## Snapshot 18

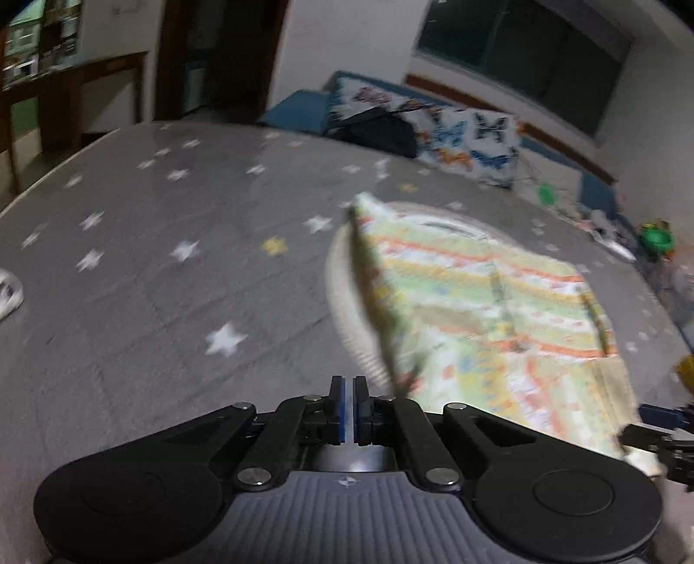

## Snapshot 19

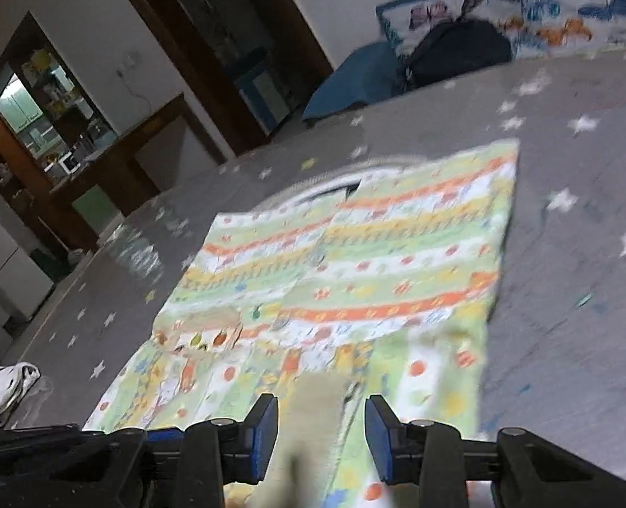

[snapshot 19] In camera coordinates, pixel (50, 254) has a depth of 3.9 metres.
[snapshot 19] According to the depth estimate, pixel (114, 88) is 2.5 metres from the camera.
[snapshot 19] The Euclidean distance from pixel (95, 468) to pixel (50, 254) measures 4.7 metres.
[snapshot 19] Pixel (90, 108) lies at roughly 2.7 metres from the camera.
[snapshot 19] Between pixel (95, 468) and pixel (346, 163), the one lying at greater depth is pixel (346, 163).
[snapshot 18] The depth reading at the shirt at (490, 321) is 0.3 metres.
